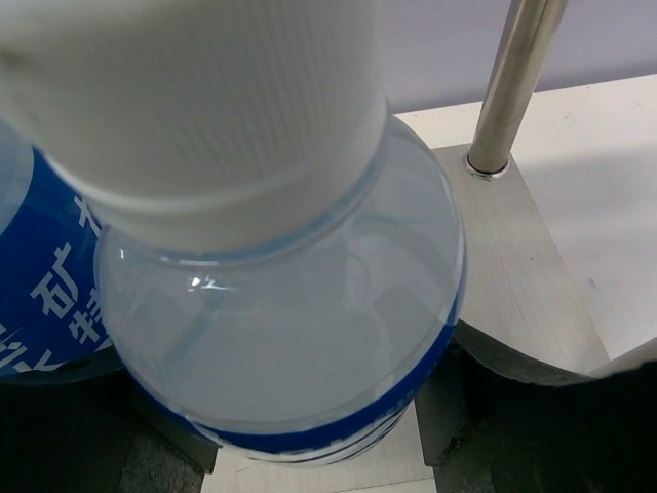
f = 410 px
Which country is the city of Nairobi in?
Kenya

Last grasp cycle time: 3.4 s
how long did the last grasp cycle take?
The last grasp cycle took 3.4 s.

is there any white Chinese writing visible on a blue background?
Yes, on the left.

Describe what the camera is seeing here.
A close-up from above of a clear plastic bottle with a white cap between dark gripper jaws, with a blue-labelled item to the left and a metal post on a flat plate behind.

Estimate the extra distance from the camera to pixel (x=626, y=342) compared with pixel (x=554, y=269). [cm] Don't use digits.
Four centimetres.

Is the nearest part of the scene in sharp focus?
No, it's a bit blurry.

